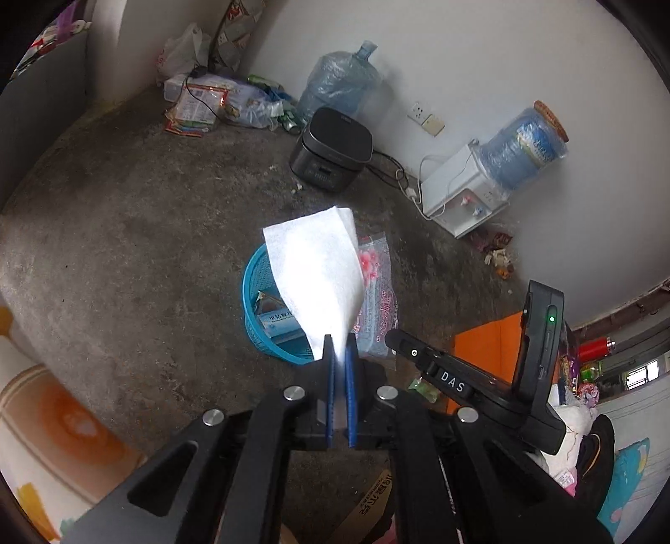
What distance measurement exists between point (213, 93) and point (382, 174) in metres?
0.799

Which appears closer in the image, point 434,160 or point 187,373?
point 187,373

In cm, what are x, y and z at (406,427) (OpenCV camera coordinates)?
(2.0, 4.1, 6.2)

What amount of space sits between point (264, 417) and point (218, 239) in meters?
0.635

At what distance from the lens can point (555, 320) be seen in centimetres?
11.2

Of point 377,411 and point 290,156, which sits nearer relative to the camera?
point 377,411

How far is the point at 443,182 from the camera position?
105.0cm

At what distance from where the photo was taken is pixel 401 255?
3.059ft

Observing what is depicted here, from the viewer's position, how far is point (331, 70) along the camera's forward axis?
69.9 centimetres

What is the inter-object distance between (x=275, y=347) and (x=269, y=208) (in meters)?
0.479

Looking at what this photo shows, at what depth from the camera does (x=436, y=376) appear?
143 millimetres

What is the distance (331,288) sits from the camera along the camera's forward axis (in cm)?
13.0

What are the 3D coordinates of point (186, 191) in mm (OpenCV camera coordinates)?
(-421, -255, 612)

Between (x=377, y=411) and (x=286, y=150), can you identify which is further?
(x=286, y=150)

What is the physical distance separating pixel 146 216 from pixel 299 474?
0.753 meters

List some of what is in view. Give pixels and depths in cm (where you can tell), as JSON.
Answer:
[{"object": "water dispenser", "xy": [461, 193]}, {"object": "blue mesh basket", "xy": [256, 289]}, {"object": "big water bottle", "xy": [339, 80]}, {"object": "white tissue sheet", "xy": [316, 272], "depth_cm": 13.6}]

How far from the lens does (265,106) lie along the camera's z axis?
78.5cm

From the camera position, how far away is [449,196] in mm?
1005
